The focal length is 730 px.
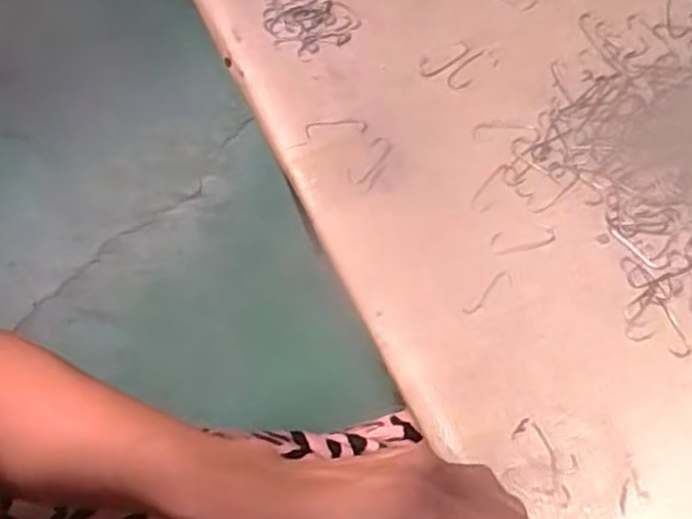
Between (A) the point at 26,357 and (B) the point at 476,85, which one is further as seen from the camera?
(B) the point at 476,85

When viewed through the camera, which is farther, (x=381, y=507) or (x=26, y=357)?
(x=26, y=357)

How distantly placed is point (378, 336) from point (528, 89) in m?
0.208

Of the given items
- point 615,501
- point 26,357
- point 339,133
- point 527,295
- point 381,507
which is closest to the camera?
point 381,507

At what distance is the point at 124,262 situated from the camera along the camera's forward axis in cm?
134.7

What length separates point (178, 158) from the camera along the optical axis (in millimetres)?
1427

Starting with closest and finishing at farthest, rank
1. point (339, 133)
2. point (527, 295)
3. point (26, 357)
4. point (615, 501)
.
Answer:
point (26, 357), point (615, 501), point (527, 295), point (339, 133)

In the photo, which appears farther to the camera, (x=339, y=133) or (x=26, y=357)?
(x=339, y=133)

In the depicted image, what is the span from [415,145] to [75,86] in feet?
4.106

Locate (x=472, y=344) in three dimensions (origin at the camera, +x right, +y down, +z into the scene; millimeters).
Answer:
(78, 52, 448)

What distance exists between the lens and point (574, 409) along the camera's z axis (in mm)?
431

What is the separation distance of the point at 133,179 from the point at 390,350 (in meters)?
1.096

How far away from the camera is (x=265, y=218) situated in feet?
4.454

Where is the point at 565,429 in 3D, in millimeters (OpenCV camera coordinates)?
(129, 99, 428)

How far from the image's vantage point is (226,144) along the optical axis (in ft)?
4.581

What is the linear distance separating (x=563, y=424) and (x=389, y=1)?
330 millimetres

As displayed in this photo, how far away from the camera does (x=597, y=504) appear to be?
1.356 ft

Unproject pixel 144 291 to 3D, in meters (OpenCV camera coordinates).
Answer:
(-0.366, 0.056, 1.370)

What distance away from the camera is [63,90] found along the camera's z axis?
156.1 centimetres

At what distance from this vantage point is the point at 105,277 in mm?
1354

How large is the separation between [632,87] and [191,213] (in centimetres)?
99.4

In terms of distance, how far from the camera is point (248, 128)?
4.536 ft

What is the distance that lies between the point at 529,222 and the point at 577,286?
5.2 centimetres
